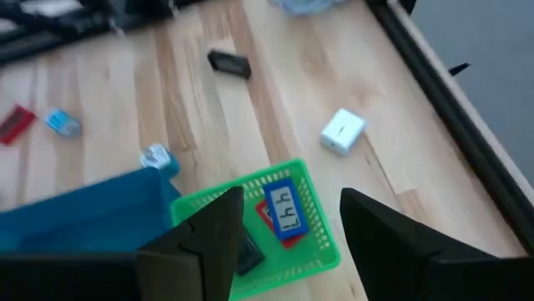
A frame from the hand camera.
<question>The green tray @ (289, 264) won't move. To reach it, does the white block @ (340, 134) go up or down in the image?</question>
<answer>down</answer>
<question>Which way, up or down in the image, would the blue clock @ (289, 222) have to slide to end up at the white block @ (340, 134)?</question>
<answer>up</answer>
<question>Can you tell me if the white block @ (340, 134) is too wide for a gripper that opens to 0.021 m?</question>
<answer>yep</answer>
